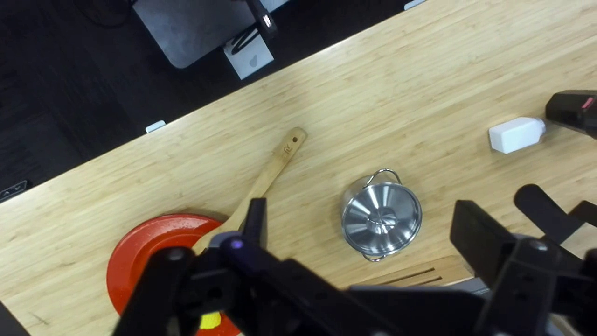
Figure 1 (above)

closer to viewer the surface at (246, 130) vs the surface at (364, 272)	the surface at (246, 130)
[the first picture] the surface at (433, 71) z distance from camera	0.502 metres
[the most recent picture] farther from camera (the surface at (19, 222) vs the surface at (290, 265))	the surface at (19, 222)
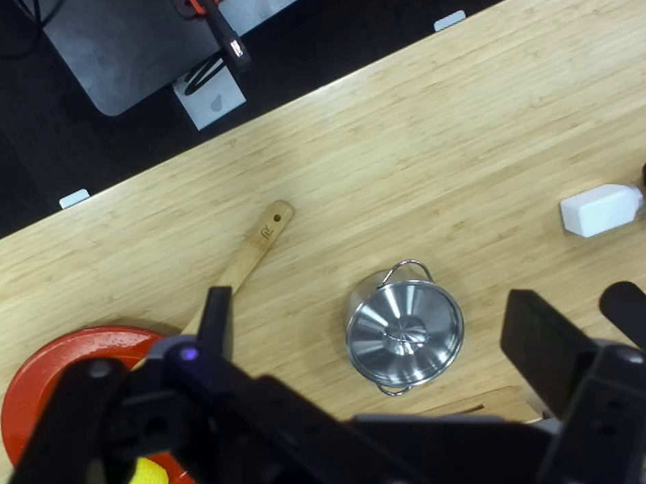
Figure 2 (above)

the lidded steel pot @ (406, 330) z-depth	0.513 metres
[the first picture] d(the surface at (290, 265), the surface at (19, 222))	0.615 metres
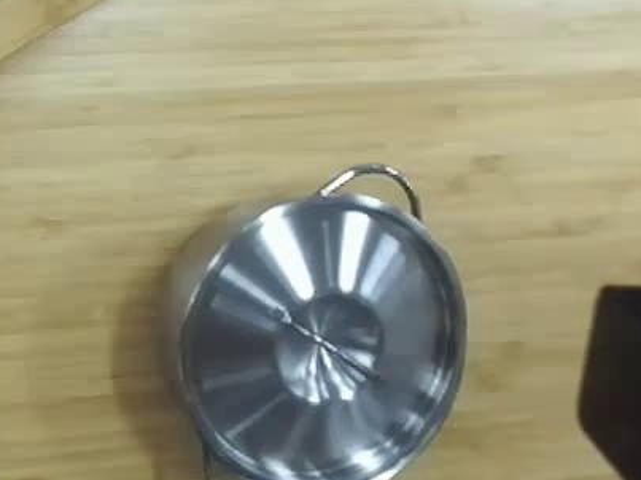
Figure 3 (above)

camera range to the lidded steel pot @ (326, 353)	0.468 metres
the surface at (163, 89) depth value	0.484 metres
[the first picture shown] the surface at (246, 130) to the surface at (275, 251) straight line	0.212 metres
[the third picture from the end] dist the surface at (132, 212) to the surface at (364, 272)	0.399 metres
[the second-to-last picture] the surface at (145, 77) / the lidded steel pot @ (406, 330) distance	0.394 metres
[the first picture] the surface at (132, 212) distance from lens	0.539 metres
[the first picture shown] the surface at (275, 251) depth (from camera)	0.578 metres
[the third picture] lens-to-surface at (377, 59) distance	0.521 metres
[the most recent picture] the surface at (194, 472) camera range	0.518 metres
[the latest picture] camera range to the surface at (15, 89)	0.459 metres
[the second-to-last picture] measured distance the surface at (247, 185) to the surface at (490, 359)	0.352 metres
